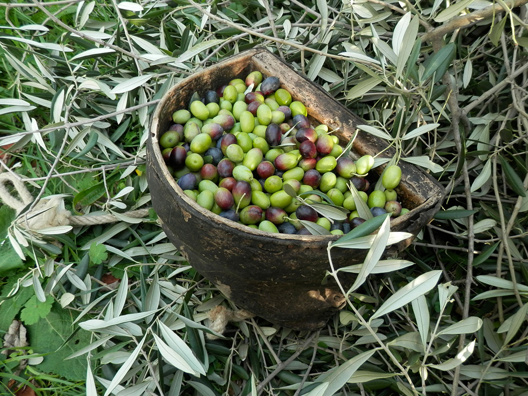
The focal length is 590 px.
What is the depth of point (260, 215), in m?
0.53
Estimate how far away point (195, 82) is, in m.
0.60
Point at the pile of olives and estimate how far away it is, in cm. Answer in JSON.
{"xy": [269, 160], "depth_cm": 58.0}
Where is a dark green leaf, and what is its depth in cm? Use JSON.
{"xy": [55, 340], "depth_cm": 61.7}
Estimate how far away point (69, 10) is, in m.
0.80
